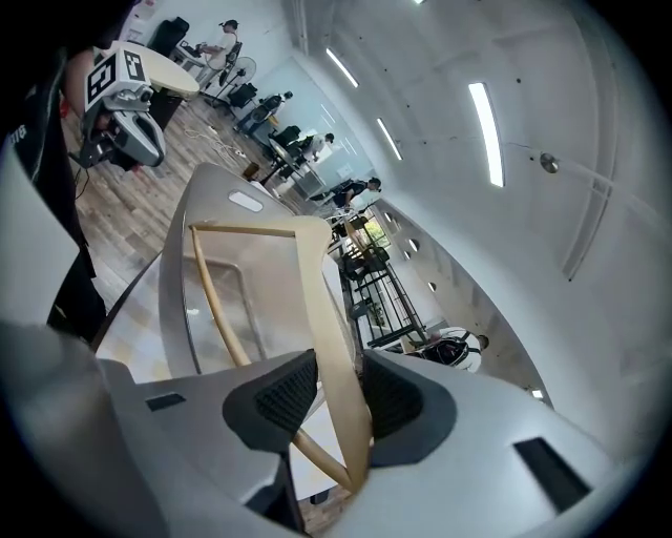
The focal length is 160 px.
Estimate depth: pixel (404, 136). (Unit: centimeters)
In camera coordinates, pixel (404, 136) has a depth of 414.7 cm.
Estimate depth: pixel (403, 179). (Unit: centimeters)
Looking through the camera, pixel (403, 179) is about 572.8 cm away.
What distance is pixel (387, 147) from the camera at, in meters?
The estimated depth of pixel (387, 147) from the camera is 4.934 m.
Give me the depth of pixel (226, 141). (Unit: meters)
Pixel (226, 141) sits 2.136 m from the camera.
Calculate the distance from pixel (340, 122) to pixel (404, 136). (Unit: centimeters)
Taking depth into account, pixel (340, 122) and pixel (404, 136) are 228.0 cm apart.
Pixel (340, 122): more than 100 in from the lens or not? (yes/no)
Yes
